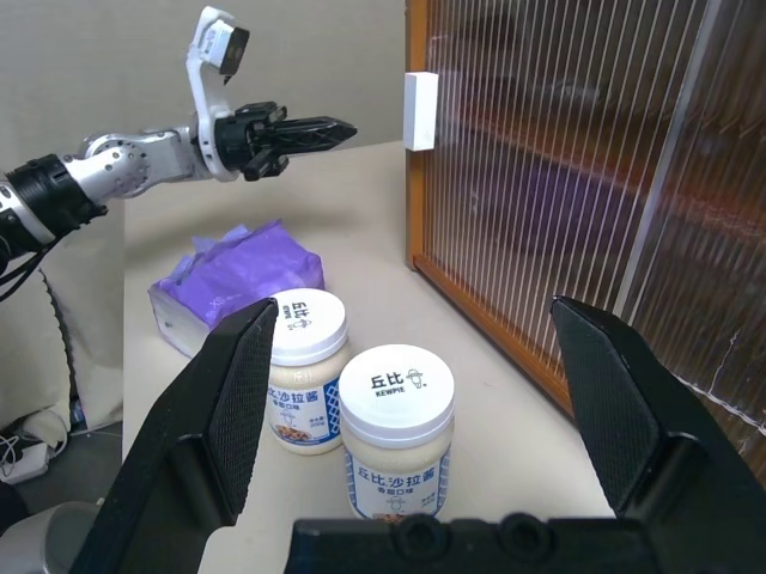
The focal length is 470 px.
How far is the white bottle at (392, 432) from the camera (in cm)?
21.8
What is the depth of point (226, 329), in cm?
8.9
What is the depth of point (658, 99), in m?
0.200
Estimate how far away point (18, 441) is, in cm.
109.4
